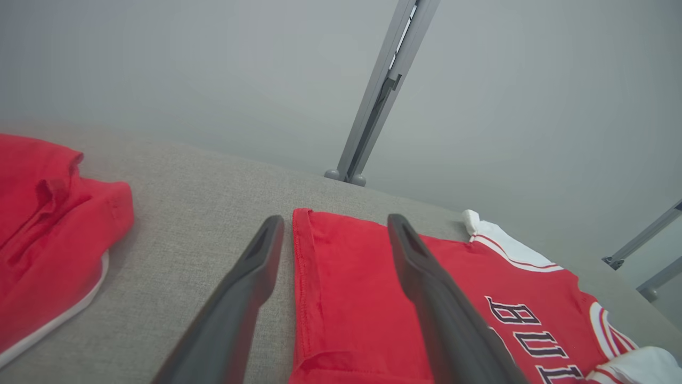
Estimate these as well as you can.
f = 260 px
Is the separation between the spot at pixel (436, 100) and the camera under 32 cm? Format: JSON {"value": false}
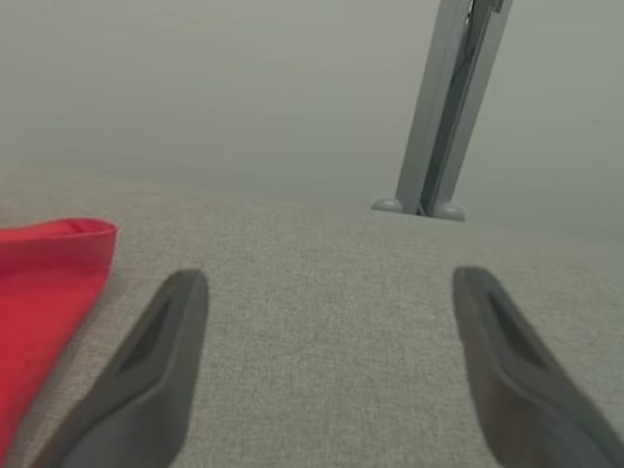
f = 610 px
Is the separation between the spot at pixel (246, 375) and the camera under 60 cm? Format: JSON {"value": true}
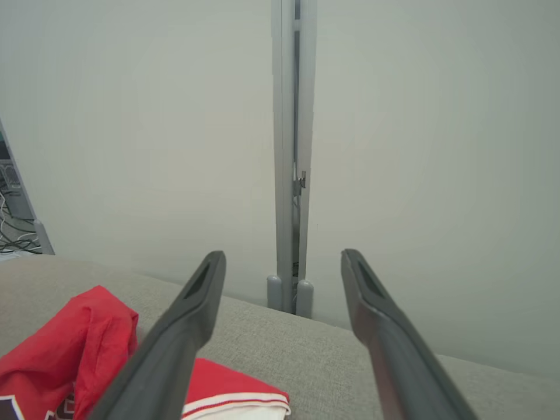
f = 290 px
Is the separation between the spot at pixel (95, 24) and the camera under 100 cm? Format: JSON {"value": true}
